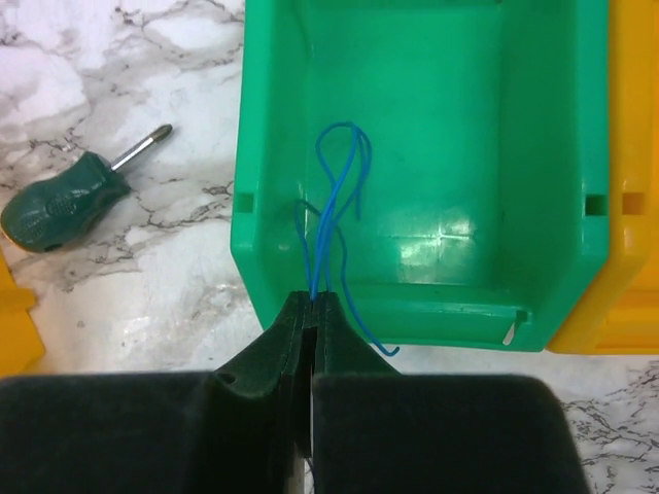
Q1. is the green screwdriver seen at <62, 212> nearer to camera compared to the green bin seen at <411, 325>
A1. no

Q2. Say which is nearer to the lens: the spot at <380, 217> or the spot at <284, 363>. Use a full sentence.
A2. For the spot at <380, 217> versus the spot at <284, 363>, closer to the camera is the spot at <284, 363>.

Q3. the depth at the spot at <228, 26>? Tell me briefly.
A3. The spot at <228, 26> sits 22.4 centimeters from the camera.

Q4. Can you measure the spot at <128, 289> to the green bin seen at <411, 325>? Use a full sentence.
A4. The Euclidean distance from the spot at <128, 289> to the green bin seen at <411, 325> measures 15.7 centimeters.

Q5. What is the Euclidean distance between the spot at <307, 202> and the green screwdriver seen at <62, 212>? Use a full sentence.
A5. The direct distance between the spot at <307, 202> and the green screwdriver seen at <62, 212> works out to 12.3 centimeters.

